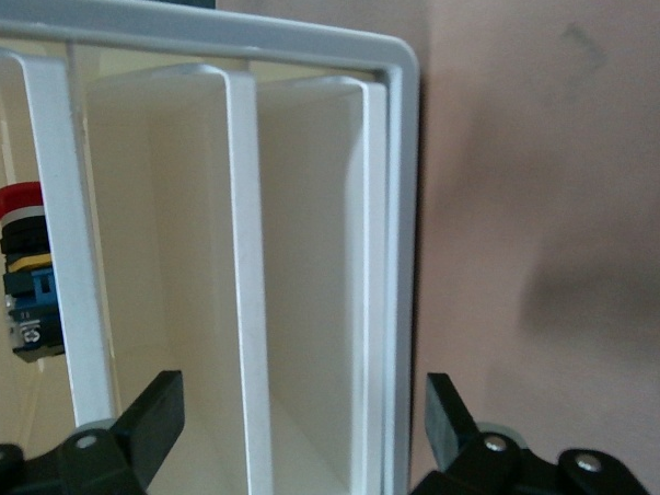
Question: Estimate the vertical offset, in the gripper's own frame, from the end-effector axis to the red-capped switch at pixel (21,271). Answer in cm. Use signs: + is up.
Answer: 4.6

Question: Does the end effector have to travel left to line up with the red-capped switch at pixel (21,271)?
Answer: yes

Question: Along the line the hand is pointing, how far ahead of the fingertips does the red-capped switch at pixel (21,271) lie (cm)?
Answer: 1.9

